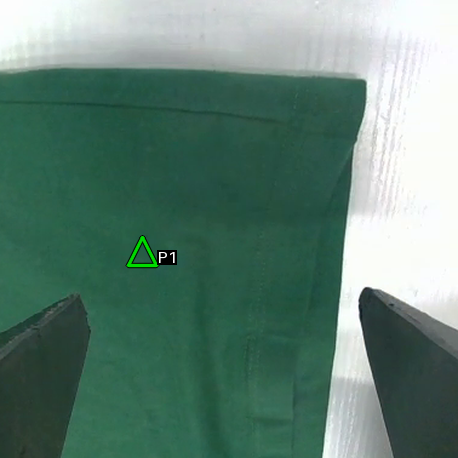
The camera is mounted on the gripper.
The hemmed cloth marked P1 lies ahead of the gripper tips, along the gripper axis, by 2 inches.
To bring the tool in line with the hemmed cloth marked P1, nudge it left.
